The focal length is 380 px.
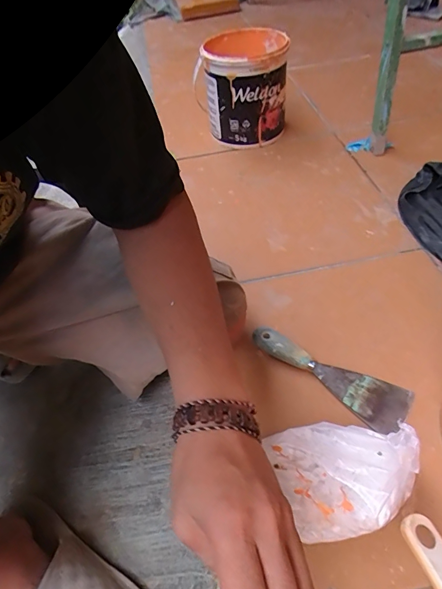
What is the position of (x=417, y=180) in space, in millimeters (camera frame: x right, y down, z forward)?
(378, -219, 730)

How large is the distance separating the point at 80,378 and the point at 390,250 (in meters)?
0.522

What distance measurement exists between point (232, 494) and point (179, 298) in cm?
14.4

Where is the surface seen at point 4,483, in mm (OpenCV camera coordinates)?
(-280, 244, 489)

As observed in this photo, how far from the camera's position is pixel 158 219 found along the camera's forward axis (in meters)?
0.319

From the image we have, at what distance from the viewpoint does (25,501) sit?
0.457m

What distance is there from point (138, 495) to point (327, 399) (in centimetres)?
24.7

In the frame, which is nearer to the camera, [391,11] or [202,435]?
[202,435]

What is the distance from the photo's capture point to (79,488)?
0.451 m

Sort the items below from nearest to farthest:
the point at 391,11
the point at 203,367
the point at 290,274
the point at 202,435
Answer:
1. the point at 202,435
2. the point at 203,367
3. the point at 290,274
4. the point at 391,11

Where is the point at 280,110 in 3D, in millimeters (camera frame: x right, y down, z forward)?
(135, -414, 852)

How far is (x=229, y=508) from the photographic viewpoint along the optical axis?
0.648ft

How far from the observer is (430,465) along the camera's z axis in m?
0.409

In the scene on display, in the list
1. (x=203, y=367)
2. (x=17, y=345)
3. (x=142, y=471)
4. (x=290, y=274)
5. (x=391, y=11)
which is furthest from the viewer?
(x=391, y=11)

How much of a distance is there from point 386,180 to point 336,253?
0.802 ft

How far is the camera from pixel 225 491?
20.5cm

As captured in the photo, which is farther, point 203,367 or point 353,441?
point 353,441

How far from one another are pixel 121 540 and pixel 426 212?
66.3cm

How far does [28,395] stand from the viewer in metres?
0.567

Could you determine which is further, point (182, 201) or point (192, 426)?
point (182, 201)

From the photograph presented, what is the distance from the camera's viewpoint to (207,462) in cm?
22.2

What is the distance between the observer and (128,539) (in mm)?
403

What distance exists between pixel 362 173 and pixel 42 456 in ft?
2.429
